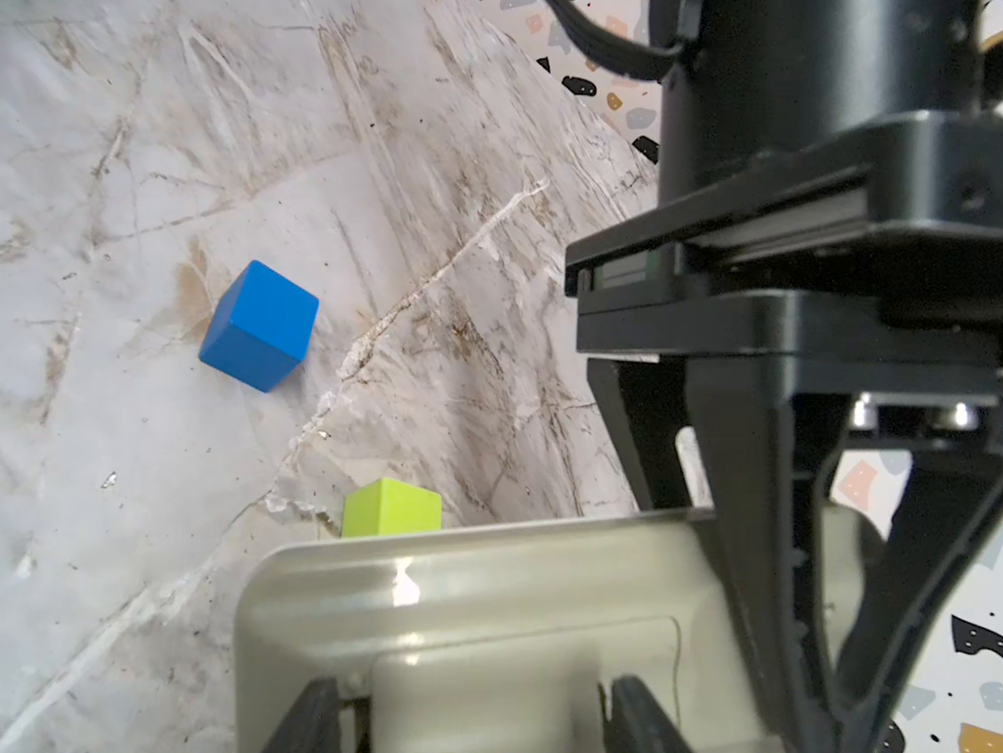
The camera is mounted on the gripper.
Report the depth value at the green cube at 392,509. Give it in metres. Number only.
0.227
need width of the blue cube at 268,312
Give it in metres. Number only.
0.034
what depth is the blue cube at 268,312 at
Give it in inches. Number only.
8.7
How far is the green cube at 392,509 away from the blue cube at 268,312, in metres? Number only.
0.083
